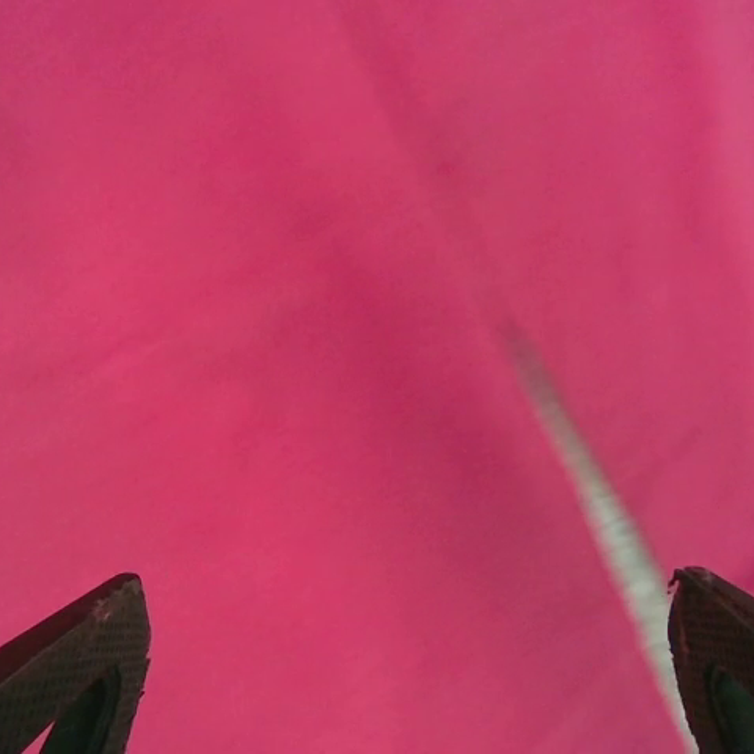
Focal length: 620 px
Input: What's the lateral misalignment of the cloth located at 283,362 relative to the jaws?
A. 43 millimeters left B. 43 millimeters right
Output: A
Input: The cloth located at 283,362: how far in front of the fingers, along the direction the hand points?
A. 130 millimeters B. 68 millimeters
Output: A
